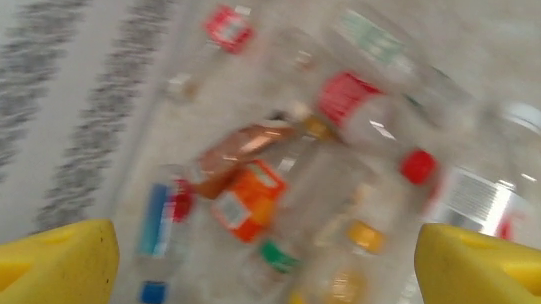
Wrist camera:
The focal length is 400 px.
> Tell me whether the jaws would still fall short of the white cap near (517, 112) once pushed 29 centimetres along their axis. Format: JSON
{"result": false}
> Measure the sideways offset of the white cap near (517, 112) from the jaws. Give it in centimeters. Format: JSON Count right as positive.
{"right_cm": 20.3}
